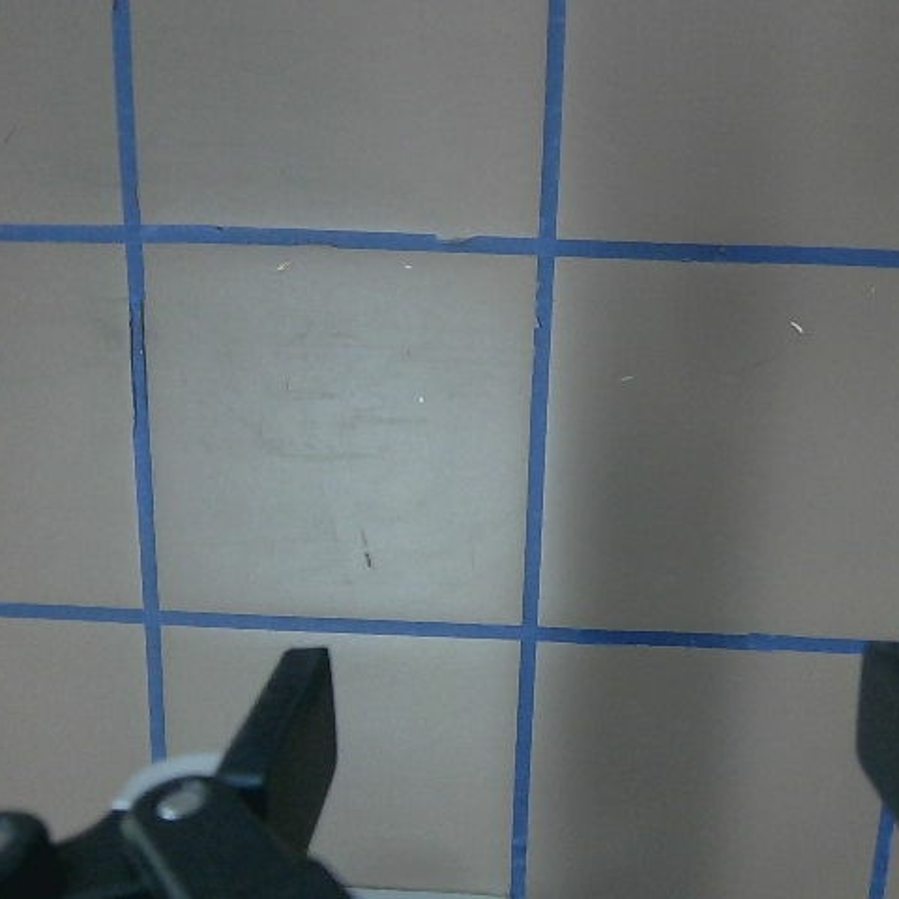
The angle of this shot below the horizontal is 76°.
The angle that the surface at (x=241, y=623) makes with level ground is 0°.
